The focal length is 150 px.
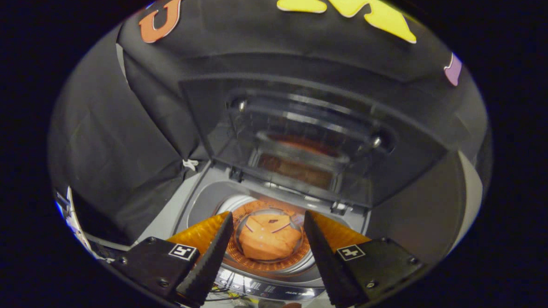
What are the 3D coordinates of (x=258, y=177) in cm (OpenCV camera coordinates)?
(-2.8, 4.8, 26.5)

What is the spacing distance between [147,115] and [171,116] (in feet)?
0.563

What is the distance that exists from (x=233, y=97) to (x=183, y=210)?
0.255m

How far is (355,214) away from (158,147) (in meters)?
1.109

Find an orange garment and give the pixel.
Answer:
(267, 242)

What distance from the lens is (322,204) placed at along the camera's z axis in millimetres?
240

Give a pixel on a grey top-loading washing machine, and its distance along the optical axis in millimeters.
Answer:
[188,204], 245 millimeters

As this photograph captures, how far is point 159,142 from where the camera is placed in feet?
2.572

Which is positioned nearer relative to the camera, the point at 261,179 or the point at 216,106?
the point at 216,106

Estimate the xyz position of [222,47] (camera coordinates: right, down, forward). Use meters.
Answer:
(-0.168, -0.403, 0.345)

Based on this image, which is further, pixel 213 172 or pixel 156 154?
pixel 156 154

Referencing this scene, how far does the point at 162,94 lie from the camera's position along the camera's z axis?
602mm

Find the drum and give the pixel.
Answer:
(267, 265)

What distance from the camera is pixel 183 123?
837 mm

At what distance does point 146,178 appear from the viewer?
0.776 metres

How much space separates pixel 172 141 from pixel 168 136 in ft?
0.219

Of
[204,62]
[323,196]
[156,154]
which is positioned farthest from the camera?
[156,154]

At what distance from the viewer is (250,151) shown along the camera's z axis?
215mm

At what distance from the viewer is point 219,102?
0.157 meters

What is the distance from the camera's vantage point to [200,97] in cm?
16.0
